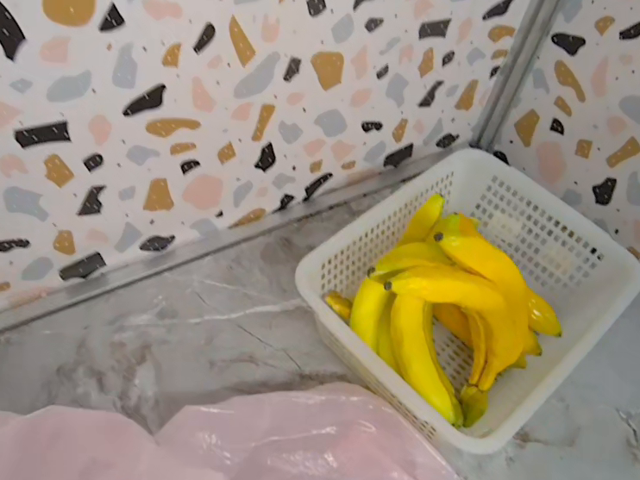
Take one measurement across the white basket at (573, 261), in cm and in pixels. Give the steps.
True span ≈ 27.1 cm
Edge pixels: (370, 208), (565, 377)
Apparent span = √((565 - 370)² + (377 - 208)²) = 258 px
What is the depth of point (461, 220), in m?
0.653
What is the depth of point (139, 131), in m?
0.624
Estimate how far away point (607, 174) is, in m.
0.802
